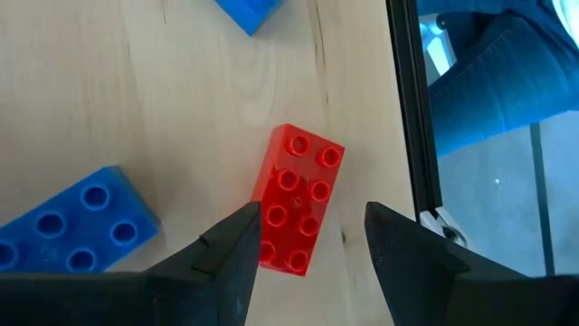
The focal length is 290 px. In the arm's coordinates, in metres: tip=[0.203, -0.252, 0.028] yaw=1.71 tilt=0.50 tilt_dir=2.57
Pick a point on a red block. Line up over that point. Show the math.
Red block: at (298, 199)
Where the gripper would land: (298, 210)
Error right in the image ≈ 0.000 m
Error up in the image ≈ 0.005 m
Image right, in the arm's axes = (cos(yaw), sin(yaw)) = (cos(1.71), sin(1.71)) = (-0.139, 0.990)
Image up, in the arm's axes = (-sin(yaw), cos(yaw)) = (-0.990, -0.139)
Move = error right · image right + error up · image up = 0.000 · (-0.139, 0.990) + 0.005 · (-0.990, -0.139) = (-0.005, -0.001) m
Goal = tip + move = (0.203, -0.252) + (-0.005, -0.001) = (0.198, -0.253) m
Distance to move = √((-0.005)² + (-0.001)²) = 0.005 m
Lined up already (within 0.02 m)? 0.005 < 0.02, so yes
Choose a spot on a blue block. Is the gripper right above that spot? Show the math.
Blue block: at (69, 225)
Where the gripper would land: (298, 210)
Error right in the image ≈ -0.085 m
Error up in the image ≈ -0.001 m
Image right, in the arm's axes = (cos(yaw), sin(yaw)) = (cos(1.71), sin(1.71)) = (-0.139, 0.990)
Image up, in the arm's axes = (-sin(yaw), cos(yaw)) = (-0.990, -0.139)
Move = error right · image right + error up · image up = -0.085 · (-0.139, 0.990) + (-0.001) · (-0.990, -0.139) = (0.013, -0.084) m
Goal = tip + move = (0.203, -0.252) + (0.013, -0.084) = (0.216, -0.336) m
Distance to move = √(0.013² + (-0.084)²) = 0.085 m
Lined up (within 0.02 m)? 0.085 ≥ 0.02, so no
